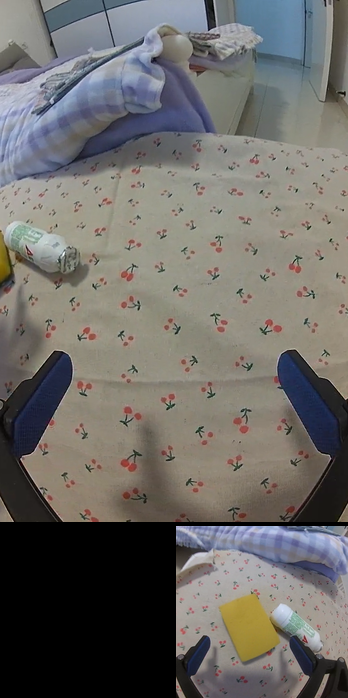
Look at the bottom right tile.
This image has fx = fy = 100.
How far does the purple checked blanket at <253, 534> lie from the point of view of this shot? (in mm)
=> 184 mm
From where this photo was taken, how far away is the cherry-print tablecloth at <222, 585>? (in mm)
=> 170 mm
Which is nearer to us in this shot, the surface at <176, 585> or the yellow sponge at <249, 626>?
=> the yellow sponge at <249, 626>
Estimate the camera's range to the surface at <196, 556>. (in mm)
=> 196 mm
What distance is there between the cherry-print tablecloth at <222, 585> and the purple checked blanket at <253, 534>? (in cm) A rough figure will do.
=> 16 cm
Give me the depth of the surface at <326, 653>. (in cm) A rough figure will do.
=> 17 cm
